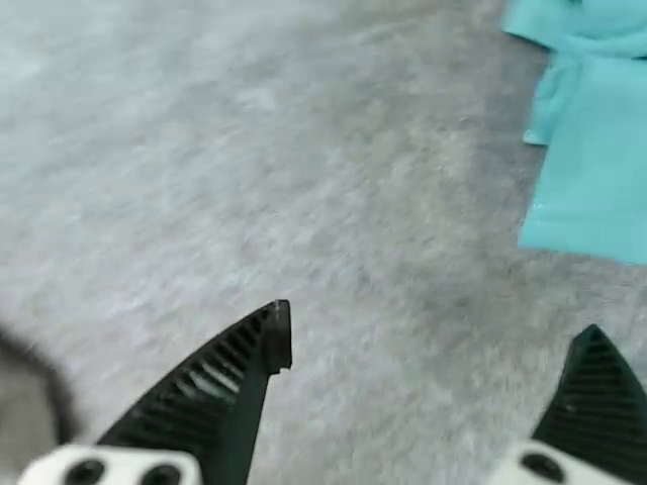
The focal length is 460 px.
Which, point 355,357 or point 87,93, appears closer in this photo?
point 87,93

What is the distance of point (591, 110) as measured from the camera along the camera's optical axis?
16.8 cm

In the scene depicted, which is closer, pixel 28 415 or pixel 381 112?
pixel 381 112

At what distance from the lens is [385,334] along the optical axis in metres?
0.196

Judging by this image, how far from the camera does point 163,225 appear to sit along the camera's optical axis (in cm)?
18.1

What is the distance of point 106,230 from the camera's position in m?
0.182

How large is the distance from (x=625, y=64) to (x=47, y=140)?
0.212 metres

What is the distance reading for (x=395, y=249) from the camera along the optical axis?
18.4 centimetres

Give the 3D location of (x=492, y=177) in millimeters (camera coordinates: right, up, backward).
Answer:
(68, 23, -176)

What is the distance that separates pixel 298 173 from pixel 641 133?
0.128 meters

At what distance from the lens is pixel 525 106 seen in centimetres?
16.8

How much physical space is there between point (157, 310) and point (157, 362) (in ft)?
0.081

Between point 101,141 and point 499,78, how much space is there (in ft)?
0.482

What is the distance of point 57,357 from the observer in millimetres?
199

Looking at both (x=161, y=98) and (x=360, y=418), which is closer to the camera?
(x=161, y=98)

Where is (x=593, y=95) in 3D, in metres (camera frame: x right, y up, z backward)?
(0.101, 0.051, -0.166)

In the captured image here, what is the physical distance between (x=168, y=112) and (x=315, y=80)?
0.055 m

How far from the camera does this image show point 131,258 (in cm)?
18.5

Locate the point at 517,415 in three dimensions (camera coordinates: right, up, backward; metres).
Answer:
(0.092, -0.081, -0.209)

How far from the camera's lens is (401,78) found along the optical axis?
6.52 inches
